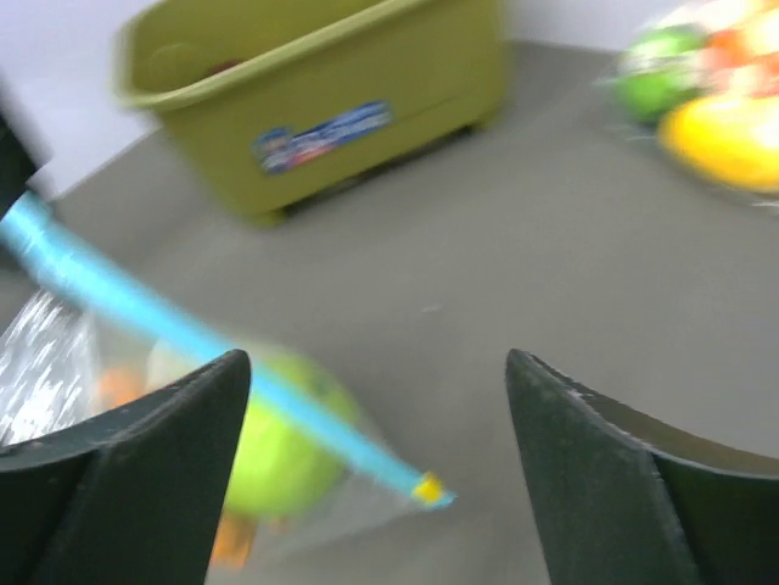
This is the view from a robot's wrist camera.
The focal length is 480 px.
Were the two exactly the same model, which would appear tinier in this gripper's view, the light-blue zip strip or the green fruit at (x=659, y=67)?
the green fruit
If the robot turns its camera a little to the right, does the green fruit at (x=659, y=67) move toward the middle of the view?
yes
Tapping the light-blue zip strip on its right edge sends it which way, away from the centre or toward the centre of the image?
away from the centre
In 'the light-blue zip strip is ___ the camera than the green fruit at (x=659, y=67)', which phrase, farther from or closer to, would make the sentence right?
closer to
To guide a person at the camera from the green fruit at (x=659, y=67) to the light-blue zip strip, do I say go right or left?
left
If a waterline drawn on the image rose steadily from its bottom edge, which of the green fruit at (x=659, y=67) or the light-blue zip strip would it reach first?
the light-blue zip strip
